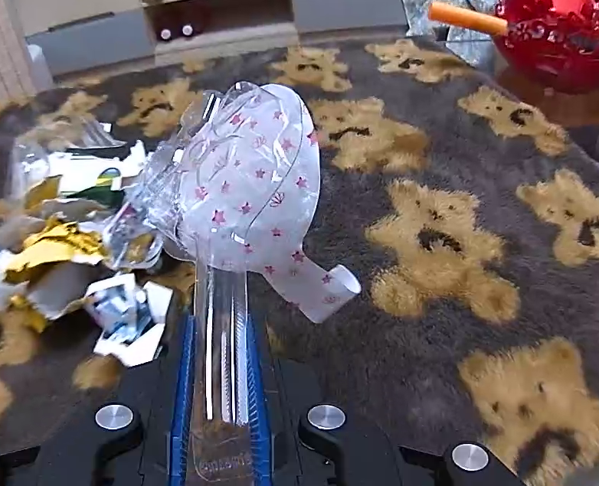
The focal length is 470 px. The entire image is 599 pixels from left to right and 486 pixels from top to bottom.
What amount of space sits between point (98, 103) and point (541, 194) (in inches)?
18.99

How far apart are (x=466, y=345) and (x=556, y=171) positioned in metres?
0.20

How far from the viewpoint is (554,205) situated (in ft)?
1.06

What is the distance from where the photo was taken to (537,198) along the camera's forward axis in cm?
33.1

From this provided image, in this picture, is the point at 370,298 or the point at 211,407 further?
the point at 370,298

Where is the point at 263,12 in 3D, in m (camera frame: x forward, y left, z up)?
(1.548, 0.104, 0.824)

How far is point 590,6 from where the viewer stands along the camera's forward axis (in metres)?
0.42

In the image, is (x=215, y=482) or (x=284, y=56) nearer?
(x=215, y=482)

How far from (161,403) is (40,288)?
0.642ft

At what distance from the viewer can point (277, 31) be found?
1529 millimetres

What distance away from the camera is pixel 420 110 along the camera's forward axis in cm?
43.4

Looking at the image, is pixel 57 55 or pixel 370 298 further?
pixel 57 55

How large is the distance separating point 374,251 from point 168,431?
0.24 meters

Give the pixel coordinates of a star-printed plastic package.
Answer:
(253, 183)

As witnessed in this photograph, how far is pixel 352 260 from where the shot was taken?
0.30 meters

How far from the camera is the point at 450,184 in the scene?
1.151ft

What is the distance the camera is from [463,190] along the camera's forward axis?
34.3 cm

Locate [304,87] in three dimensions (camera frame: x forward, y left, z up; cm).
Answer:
(48.5, -0.9, 16.5)
